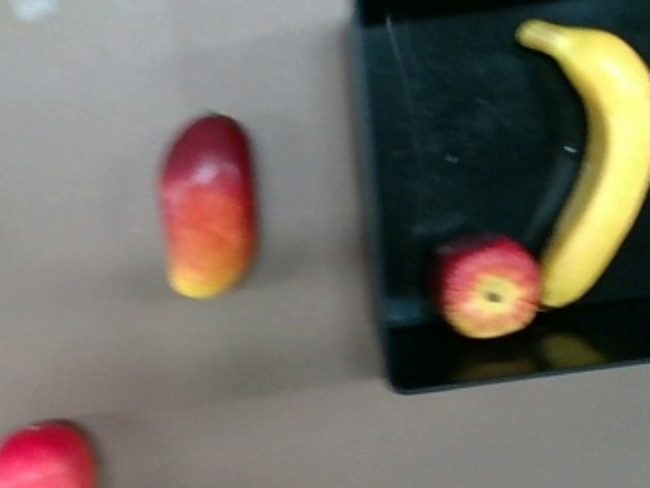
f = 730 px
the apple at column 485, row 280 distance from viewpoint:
46.3 centimeters.
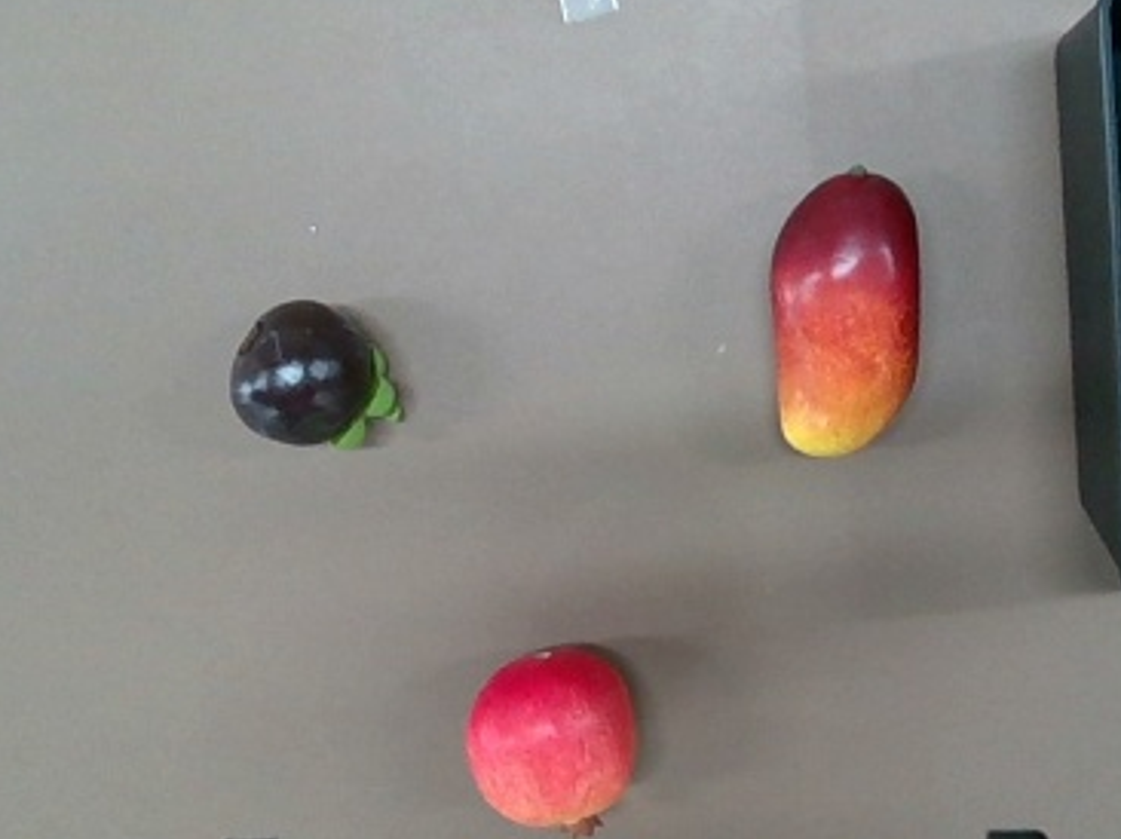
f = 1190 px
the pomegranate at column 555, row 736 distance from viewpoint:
51.3 centimeters.
